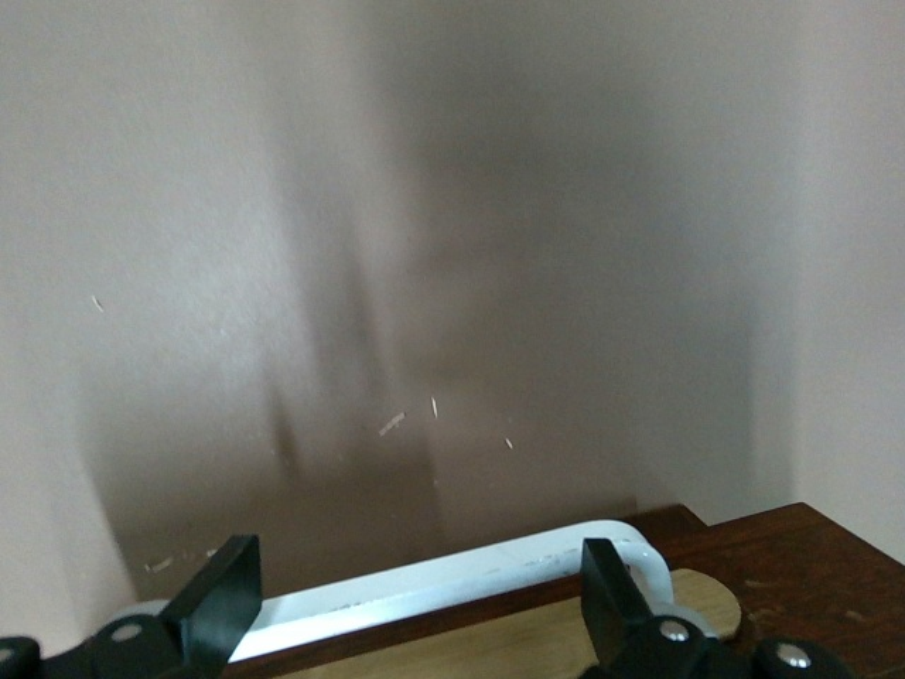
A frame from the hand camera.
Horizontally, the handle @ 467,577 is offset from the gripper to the right.
